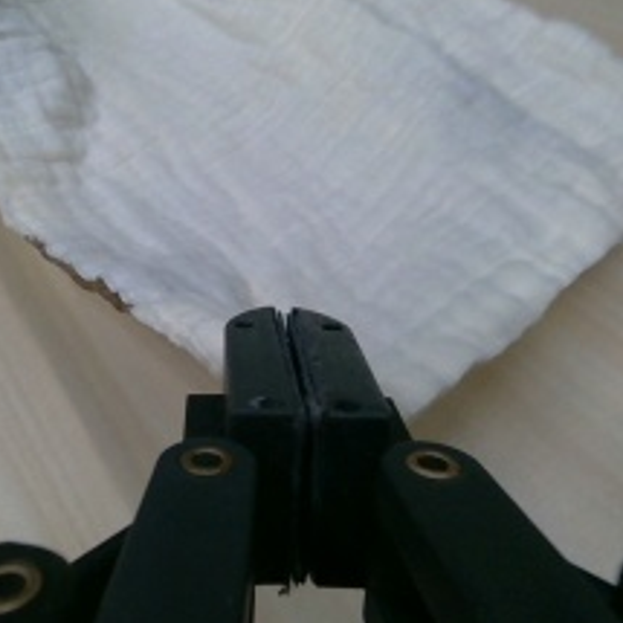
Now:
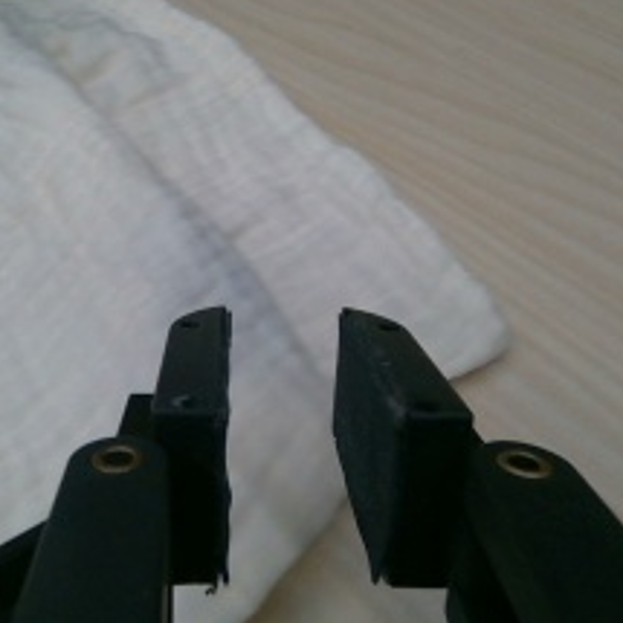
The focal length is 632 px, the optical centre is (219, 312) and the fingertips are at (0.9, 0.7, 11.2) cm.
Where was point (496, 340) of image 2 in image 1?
out of view
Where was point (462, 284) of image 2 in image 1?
out of view
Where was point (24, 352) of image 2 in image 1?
[305, 160]
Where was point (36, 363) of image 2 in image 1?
[318, 166]
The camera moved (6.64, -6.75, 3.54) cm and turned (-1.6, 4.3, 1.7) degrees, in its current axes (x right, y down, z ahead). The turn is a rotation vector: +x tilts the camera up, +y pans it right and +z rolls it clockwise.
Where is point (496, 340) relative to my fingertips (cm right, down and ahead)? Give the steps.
In image 1: out of view, so can't triangulate
Depth ≈ 17.3 cm
Right of the camera = (x - centre x) × depth / focal length = (496 - 219) × 17.3 / 632 = 7.6 cm
Down from the camera = (y - centre y) × depth / focal length = (340 - 312) × 17.3 / 632 = 0.8 cm
From the fingertips = (right, down, depth) - fingertips = (7.6, 0.8, 17.3) - (0.9, 0.7, 11.2) = (6.7, 0.1, 6.1) cm
Is that point where the fingertips would close? no
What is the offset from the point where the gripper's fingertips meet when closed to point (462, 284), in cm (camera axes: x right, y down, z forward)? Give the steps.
In image 1: out of view, so can't triangulate
Depth ≈ 18.4 cm
Right of the camera = (x - centre x) × depth / focal length = (462 - 219) × 18.4 / 632 = 7.1 cm
Down from the camera = (y - centre y) × depth / focal length = (284 - 312) × 18.4 / 632 = -0.8 cm
From the fingertips = (right, down, depth) - fingertips = (7.1, -0.8, 18.4) - (0.9, 0.7, 11.2) = (6.2, -1.5, 7.2) cm
Is that point where the fingertips would close? no
